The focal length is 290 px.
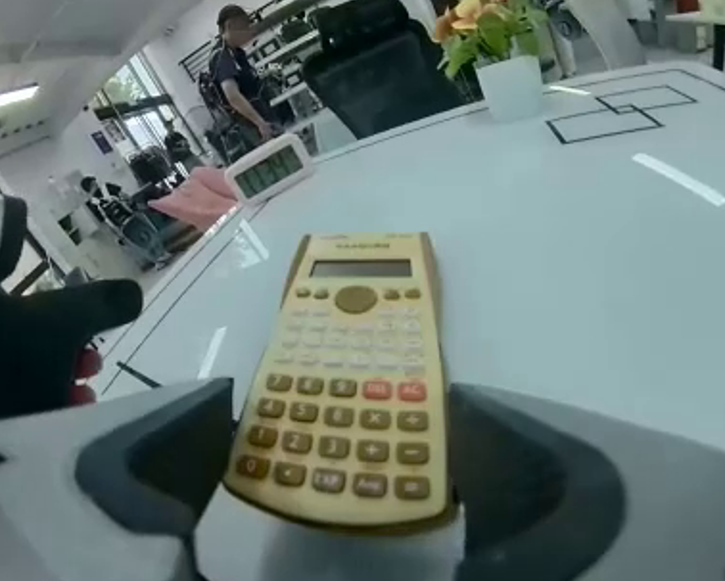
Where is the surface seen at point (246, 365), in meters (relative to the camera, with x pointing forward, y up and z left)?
(0.184, -0.051, 0.076)

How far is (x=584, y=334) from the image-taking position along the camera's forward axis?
0.108m

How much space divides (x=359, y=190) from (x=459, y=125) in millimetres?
162

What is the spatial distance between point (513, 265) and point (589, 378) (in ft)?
0.234

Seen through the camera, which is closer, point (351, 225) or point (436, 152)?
point (351, 225)

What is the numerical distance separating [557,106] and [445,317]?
29.3 centimetres

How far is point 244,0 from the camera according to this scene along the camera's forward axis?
9.079ft

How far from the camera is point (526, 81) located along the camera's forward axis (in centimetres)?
22.7

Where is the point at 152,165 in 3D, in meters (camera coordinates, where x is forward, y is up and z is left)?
(3.973, 2.050, 3.608)

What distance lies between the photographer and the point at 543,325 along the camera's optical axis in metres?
0.120

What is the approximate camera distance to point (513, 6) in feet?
0.623

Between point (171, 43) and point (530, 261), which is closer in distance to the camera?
point (530, 261)

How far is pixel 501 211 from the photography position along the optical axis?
0.597 ft

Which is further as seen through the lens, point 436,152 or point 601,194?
point 436,152

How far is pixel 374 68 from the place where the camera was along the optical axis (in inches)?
31.22

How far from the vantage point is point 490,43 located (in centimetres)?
21.3

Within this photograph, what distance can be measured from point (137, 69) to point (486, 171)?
19.485 feet
